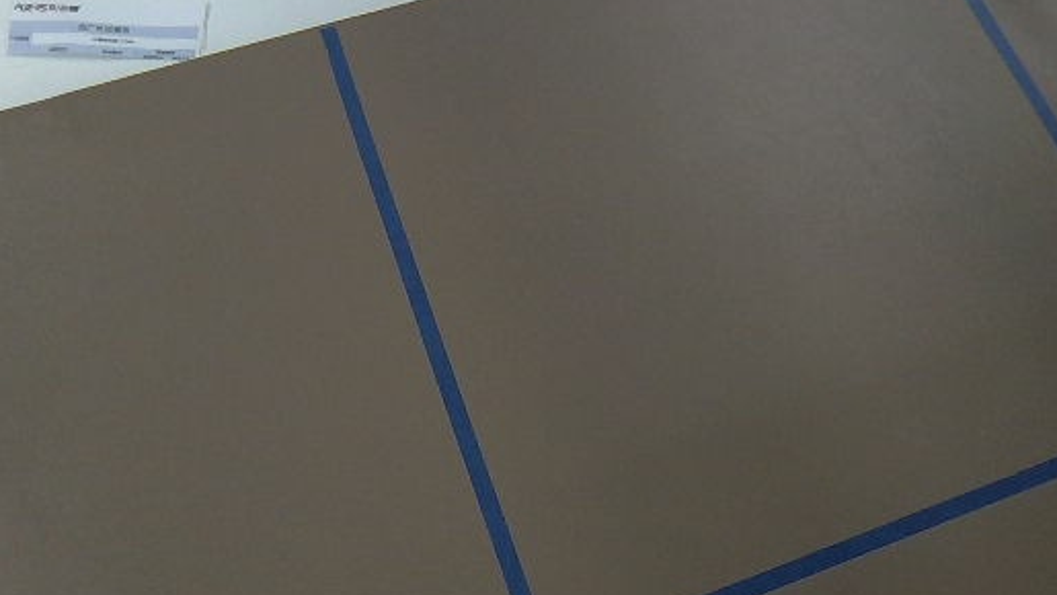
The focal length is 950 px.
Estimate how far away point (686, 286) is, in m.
0.542
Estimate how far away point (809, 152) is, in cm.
57.5
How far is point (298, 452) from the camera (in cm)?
50.0
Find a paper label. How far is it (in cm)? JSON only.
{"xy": [48, 27], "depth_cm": 69.4}
